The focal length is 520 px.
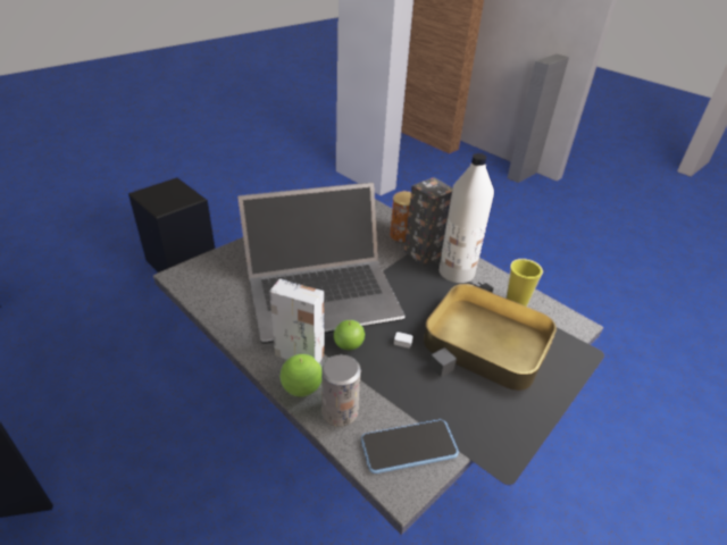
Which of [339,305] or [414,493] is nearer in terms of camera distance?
[414,493]

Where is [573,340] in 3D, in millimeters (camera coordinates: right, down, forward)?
(453, 146, 1133)

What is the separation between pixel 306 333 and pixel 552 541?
3.300 feet

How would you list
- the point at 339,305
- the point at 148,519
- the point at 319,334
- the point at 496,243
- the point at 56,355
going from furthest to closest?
1. the point at 496,243
2. the point at 56,355
3. the point at 148,519
4. the point at 339,305
5. the point at 319,334

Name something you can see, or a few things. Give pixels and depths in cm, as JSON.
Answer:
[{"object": "box", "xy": [297, 320], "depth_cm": 97.3}, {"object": "laptop", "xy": [318, 253], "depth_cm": 125.8}, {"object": "bottle", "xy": [466, 223], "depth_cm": 116.6}, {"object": "can", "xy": [340, 390], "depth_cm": 86.7}]

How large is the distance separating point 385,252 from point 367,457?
599mm

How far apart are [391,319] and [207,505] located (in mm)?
826

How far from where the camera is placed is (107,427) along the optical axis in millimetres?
1669

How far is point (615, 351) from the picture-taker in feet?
6.681

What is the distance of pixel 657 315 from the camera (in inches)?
87.24

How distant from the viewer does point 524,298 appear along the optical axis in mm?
1153

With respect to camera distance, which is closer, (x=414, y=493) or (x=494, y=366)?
(x=414, y=493)

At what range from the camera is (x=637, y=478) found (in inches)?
63.48

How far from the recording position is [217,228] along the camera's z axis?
2.573m

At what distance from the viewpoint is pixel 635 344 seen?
207.1 cm

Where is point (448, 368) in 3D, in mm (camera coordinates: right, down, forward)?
(166, 189, 1031)

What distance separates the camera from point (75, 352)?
6.260 feet

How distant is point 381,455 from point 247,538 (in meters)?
0.758
